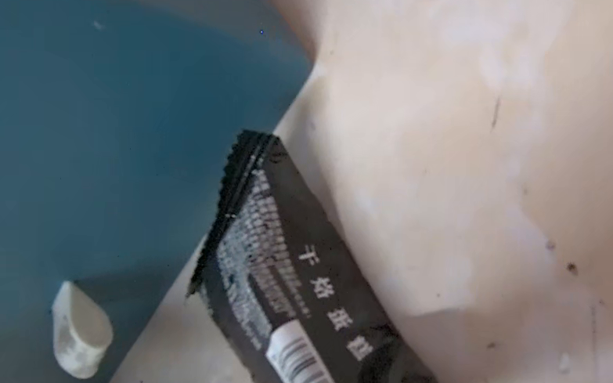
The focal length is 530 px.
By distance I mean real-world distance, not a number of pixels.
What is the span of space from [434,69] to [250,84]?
0.045 meters

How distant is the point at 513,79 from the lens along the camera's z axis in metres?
0.102

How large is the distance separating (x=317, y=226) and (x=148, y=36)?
50mm

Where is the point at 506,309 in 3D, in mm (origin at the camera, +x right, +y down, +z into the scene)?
(41, 22, 100)

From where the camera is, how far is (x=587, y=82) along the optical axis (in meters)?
0.091

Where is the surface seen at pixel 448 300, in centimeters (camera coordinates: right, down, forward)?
(3.2, 2.2, 11.0)

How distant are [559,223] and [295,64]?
2.92 inches

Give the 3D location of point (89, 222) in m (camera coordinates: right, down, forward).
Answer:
(-0.054, 0.008, 0.147)

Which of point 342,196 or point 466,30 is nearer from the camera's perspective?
point 466,30

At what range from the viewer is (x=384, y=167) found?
0.124 m

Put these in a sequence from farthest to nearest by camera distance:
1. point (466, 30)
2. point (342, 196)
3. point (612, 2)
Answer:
point (342, 196) → point (466, 30) → point (612, 2)

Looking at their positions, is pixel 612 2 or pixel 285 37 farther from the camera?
pixel 285 37

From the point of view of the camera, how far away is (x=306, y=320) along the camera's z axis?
11.5cm

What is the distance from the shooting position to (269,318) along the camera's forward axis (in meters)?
0.119

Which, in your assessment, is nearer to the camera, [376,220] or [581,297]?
[581,297]

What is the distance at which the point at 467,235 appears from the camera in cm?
10.8

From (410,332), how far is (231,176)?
5.7cm

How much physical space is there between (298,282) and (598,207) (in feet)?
0.212

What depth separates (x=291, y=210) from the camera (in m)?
0.127

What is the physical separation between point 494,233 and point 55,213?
10.5cm

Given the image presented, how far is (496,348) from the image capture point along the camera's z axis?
0.101 meters

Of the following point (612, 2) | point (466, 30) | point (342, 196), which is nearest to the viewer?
point (612, 2)

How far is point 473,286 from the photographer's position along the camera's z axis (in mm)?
106
